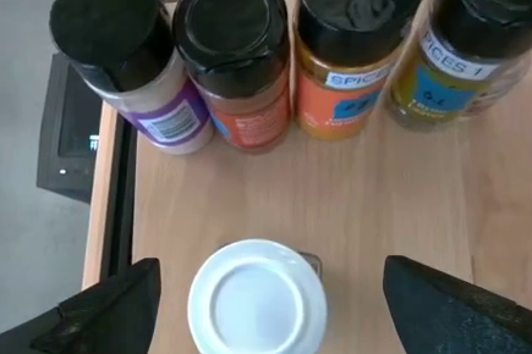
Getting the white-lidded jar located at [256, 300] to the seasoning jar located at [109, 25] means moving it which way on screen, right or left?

left

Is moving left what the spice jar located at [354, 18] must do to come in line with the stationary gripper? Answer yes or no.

yes

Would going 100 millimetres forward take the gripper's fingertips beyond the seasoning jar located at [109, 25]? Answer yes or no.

yes

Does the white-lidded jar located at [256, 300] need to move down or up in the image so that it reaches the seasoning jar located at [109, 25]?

up

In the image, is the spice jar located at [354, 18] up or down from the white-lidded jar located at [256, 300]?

up

